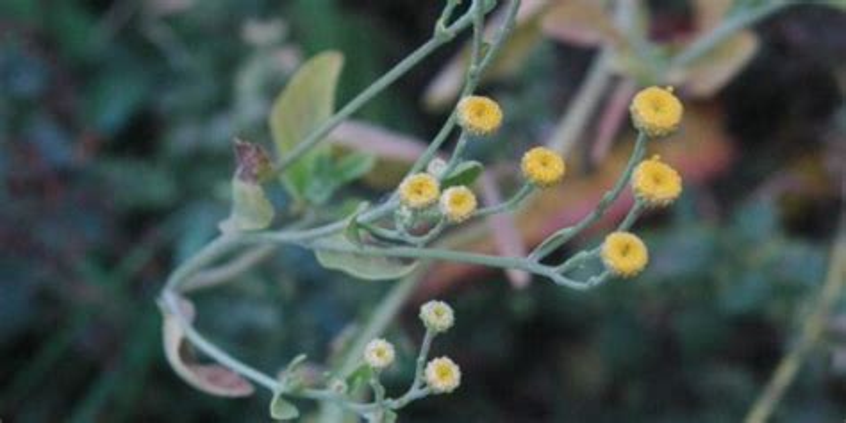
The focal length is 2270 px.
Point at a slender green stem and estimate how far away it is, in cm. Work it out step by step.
Position in the image: (597, 211)
Opposite edges: (541, 259), (646, 138)
Span in pixels = √((646 − 541)² + (259 − 138)²) = 160 px
Physical span ≈ 2.4 cm
Depth = focal length × physical span ÷ span in pixels = 2270 × 2.4 ÷ 160 = 34.0 cm
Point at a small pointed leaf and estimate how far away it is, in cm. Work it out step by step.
Position in the image: (363, 263)
Opposite edges: (315, 252), (411, 272)
Span in pixels = √((411 − 315)² + (272 − 252)²) = 98 px
Physical span ≈ 1.6 cm
Depth = focal length × physical span ÷ span in pixels = 2270 × 1.6 ÷ 98 = 37.1 cm
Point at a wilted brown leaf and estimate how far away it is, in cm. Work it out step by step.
Position in the image: (193, 368)
Opposite edges: (165, 313), (232, 397)
Span in pixels = √((232 − 165)² + (397 − 313)²) = 107 px
Physical span ≈ 1.9 cm
Depth = focal length × physical span ÷ span in pixels = 2270 × 1.9 ÷ 107 = 40.3 cm
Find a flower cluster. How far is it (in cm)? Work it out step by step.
Position in the image: (434, 368)
Opposite edges: (366, 363), (454, 323)
Span in pixels = √((454 − 366)² + (363 − 323)²) = 97 px
Physical span ≈ 1.4 cm
Depth = focal length × physical span ÷ span in pixels = 2270 × 1.4 ÷ 97 = 32.8 cm
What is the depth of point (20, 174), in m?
0.506
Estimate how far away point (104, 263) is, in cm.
52.8
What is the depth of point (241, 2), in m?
0.543
